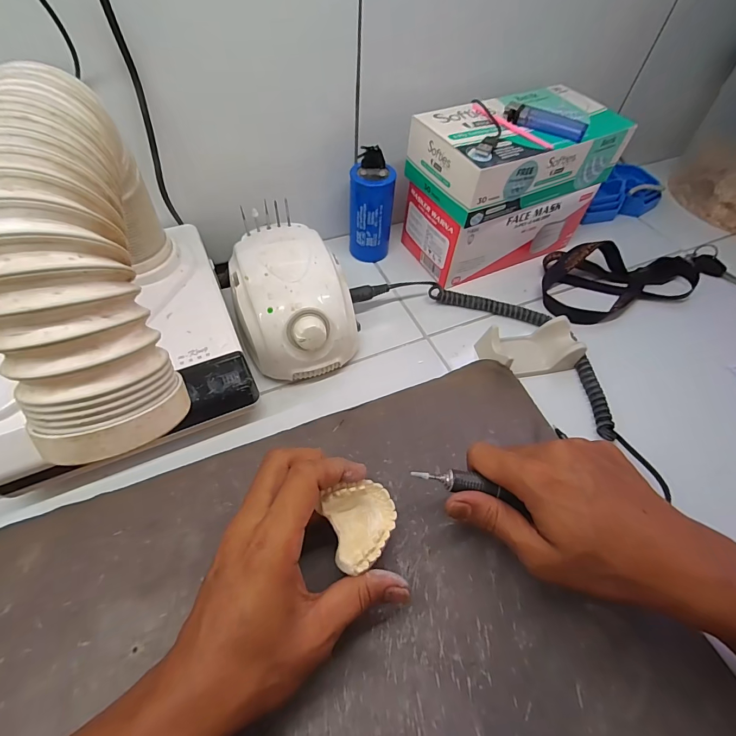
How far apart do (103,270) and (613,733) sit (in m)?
0.372

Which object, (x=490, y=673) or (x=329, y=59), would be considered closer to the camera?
(x=490, y=673)

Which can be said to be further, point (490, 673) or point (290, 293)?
point (290, 293)

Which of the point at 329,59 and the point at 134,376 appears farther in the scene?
the point at 329,59

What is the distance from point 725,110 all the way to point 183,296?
77.3cm

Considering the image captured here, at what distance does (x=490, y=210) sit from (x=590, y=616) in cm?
35.0

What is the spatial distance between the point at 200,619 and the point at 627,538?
0.240m

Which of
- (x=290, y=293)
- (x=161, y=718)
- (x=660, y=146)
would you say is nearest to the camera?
(x=161, y=718)

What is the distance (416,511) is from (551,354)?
8.66 inches

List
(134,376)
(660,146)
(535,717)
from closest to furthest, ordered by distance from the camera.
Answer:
(134,376) → (535,717) → (660,146)

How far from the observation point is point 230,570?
8.33 inches

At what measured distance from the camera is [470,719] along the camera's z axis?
23.5 cm

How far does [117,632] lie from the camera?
252 millimetres

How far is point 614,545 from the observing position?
0.710ft

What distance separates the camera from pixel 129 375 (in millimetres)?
162

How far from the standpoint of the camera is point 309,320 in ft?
1.079

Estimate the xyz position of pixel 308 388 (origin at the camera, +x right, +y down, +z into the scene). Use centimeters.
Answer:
(-5.7, 2.0, 36.9)

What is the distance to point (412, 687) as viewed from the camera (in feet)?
0.794

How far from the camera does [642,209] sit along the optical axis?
55.2cm

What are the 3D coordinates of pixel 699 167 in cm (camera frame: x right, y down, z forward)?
(50.5, -30.5, 58.6)

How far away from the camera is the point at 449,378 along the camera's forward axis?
372 millimetres

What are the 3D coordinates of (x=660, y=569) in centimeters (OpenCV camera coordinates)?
(15.9, 10.9, 20.9)

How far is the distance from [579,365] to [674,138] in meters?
0.485
